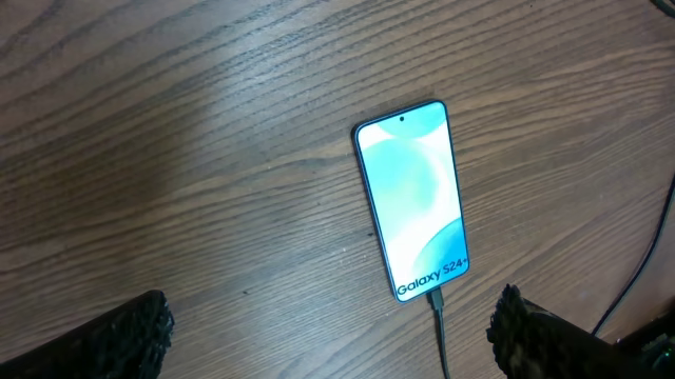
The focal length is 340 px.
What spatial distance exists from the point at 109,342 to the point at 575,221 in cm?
40.6

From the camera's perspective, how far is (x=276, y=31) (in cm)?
21.0

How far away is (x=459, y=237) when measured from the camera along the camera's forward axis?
0.291 metres

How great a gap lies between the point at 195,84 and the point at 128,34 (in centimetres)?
4.1

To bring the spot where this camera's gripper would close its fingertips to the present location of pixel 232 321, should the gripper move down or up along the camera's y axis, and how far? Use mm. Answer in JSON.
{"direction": "down", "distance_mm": 64}

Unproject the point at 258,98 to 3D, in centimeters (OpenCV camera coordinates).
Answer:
(-5.0, -5.8, 21.7)

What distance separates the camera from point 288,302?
264mm

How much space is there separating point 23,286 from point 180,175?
0.111 metres

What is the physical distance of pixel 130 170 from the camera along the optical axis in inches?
7.99

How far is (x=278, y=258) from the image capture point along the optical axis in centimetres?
25.1

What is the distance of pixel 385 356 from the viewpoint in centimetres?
31.3

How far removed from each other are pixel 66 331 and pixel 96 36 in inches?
7.10

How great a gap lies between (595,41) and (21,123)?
0.421 m

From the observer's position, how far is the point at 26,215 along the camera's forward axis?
0.191 meters

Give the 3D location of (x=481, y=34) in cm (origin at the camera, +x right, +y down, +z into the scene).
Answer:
(10.8, -11.8, 25.8)

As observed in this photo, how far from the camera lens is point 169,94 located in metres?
0.199

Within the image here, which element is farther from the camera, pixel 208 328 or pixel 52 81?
pixel 208 328

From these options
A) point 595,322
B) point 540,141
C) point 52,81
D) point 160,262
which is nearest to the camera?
point 52,81

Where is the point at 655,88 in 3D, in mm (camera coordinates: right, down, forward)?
(317, -101, 339)

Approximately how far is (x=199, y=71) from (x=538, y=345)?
207 mm

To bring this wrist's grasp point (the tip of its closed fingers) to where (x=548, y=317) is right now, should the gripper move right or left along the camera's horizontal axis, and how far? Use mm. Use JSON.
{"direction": "right", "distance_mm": 49}

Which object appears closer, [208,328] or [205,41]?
[205,41]

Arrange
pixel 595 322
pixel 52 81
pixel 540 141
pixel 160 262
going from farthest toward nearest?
pixel 595 322, pixel 540 141, pixel 160 262, pixel 52 81

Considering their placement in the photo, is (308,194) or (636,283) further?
(636,283)

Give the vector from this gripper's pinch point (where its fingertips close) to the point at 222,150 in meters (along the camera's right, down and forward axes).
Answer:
(-0.073, -0.059, 0.122)

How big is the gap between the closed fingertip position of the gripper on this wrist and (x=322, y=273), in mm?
174

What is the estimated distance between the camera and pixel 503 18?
0.261 metres
